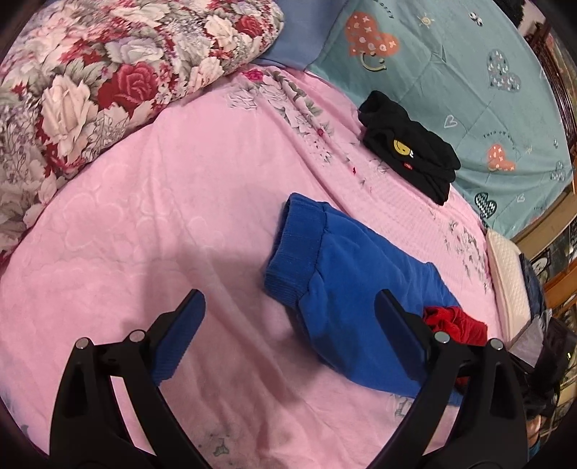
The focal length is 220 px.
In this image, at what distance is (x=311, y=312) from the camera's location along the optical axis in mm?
145

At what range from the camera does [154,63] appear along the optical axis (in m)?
0.156

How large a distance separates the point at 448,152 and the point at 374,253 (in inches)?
16.73

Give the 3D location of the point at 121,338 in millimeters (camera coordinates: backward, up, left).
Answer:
(-101, -70, 108)

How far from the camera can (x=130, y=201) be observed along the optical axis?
15.8 cm

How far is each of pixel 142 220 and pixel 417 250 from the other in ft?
1.260

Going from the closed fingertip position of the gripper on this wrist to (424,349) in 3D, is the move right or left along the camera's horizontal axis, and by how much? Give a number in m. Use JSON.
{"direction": "right", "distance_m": 0.049}

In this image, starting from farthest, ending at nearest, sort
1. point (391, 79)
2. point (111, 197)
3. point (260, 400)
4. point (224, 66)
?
point (391, 79)
point (224, 66)
point (111, 197)
point (260, 400)

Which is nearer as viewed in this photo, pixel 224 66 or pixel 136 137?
pixel 136 137

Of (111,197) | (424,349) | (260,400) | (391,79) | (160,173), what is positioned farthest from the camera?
(391,79)

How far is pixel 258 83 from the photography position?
359mm

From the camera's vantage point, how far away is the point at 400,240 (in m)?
0.316

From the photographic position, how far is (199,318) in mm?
96

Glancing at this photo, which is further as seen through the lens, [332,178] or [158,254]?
[332,178]

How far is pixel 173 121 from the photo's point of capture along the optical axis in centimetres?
22.6

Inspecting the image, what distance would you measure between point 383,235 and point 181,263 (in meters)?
0.263

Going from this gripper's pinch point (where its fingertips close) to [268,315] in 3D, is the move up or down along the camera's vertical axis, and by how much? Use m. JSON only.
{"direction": "down", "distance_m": 0.034}

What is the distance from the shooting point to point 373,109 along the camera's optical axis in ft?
1.362

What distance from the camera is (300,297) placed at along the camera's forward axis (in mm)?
148

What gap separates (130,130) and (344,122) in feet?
1.226

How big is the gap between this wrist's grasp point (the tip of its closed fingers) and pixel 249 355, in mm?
60

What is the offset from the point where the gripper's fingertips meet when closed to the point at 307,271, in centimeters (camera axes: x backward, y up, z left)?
(-3.0, 0.4, -1.4)

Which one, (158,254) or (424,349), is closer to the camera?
(424,349)

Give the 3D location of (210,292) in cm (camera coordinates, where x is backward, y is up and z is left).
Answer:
(-15.6, -4.8, 5.9)

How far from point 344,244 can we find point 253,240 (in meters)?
0.081

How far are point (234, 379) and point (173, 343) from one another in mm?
75

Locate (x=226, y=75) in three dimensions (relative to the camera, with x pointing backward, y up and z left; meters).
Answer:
(-0.360, 0.316, 0.127)
